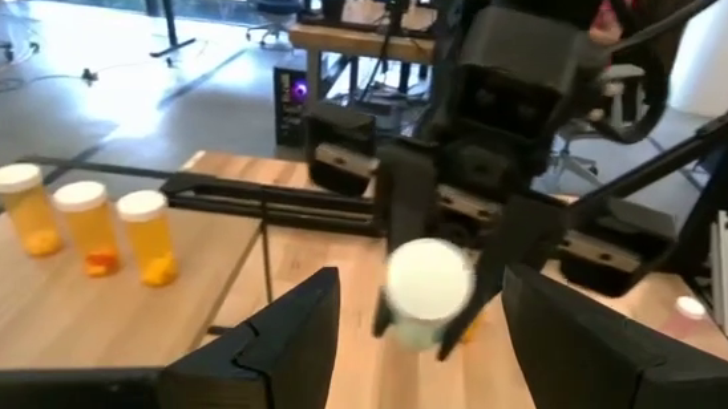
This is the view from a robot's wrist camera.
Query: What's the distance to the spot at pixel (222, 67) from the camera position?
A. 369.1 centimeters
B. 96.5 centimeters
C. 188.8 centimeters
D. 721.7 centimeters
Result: A.
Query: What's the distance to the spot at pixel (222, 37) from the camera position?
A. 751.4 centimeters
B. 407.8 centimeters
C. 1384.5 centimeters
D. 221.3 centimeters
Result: B.
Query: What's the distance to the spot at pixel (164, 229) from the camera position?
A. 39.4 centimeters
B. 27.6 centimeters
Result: B.
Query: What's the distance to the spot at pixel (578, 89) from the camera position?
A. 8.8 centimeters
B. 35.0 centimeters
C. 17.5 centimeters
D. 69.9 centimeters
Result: C.
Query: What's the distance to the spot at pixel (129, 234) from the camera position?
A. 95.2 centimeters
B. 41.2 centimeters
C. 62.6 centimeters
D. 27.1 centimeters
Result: D.
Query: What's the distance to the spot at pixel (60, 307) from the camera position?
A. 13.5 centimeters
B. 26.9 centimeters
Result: B.
